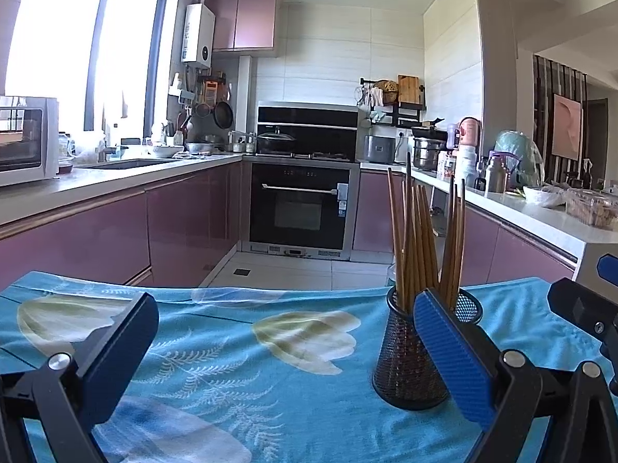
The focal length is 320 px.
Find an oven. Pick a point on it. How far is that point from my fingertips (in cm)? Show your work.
Where the fingertips would meet: pixel (284, 286), depth ≈ 13.1 cm
Oven: pixel (303, 203), depth ≈ 247.1 cm
Forward = object depth − fingertip depth = 247.1 − 13.1 = 234.0 cm
Right of the fingertips ≈ 14.4 cm
Down from the fingertips ≈ -3.1 cm
Straight-line distance = √(forward² + right² + down²) = √(234.0² + 14.4² + (-3.1)²) = 234.5 cm
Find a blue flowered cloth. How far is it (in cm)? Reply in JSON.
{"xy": [251, 425], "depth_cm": 21.3}
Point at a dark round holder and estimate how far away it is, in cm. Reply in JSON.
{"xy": [407, 381], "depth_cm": 23.3}
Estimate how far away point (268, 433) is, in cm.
20.7
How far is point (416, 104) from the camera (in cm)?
268.2
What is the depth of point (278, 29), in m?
2.742
